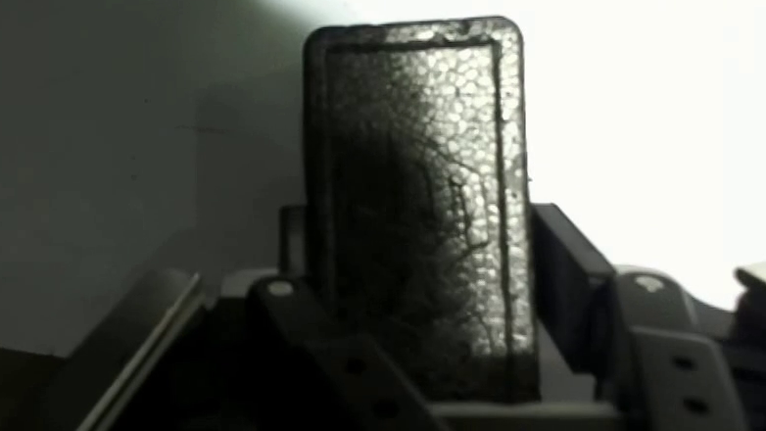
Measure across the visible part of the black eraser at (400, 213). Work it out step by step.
Physical size ~ 4.5 cm
Edge pixels: (306, 218), (529, 207)
Size in pixels = sqrt((529 - 306)**2 + (218 - 207)**2) = 223 px
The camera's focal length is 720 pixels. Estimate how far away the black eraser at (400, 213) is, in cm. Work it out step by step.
Distance = focal length * physical size / size in pixels = 720 * 4.5 / 223 = 14.5 cm
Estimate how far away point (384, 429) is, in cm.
7.9
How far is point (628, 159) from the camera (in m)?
0.187
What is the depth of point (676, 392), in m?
0.086
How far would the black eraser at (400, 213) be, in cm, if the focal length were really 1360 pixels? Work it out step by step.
Distance = focal length * physical size / size in pixels = 1360 * 4.5 / 223 = 27.4 cm
